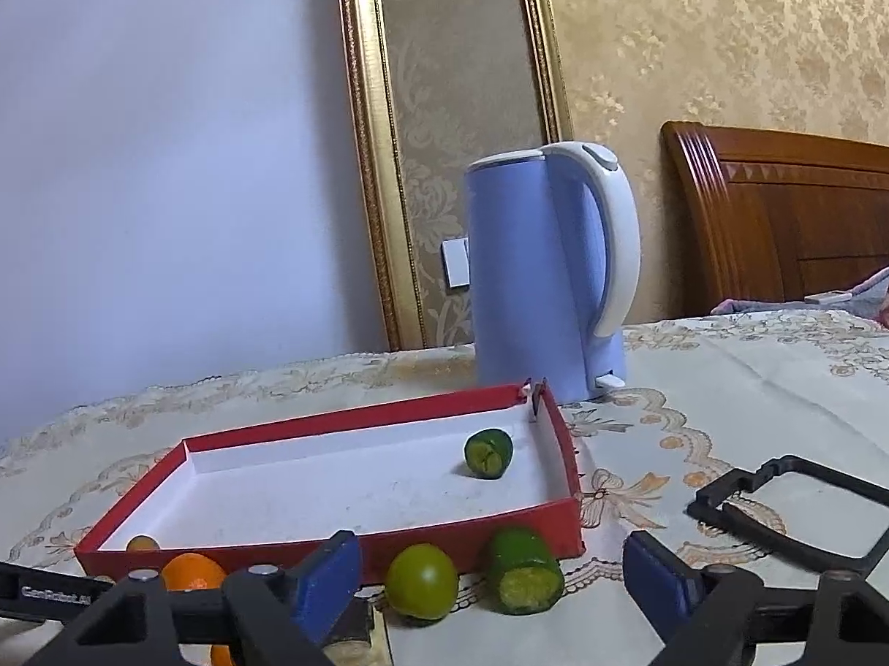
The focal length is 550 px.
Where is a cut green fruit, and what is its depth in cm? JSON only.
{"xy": [489, 448], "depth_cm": 36.0}
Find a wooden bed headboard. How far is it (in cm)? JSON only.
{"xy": [793, 215], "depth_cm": 105.3}
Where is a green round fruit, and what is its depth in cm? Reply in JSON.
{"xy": [420, 578], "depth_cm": 23.7}
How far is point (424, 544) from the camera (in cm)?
25.1
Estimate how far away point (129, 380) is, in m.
1.018
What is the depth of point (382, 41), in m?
0.840
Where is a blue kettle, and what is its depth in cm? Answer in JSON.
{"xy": [554, 241], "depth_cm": 45.5}
